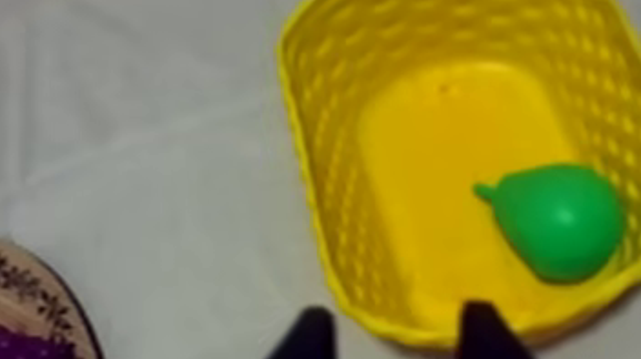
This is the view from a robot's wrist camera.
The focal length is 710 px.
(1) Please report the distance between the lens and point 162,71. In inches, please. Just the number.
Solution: 20.6
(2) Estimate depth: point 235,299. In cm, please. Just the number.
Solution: 43.1
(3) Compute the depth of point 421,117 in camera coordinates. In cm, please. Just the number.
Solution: 45.0
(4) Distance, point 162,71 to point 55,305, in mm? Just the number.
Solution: 190
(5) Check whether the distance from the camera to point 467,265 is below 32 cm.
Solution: no
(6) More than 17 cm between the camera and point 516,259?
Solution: yes
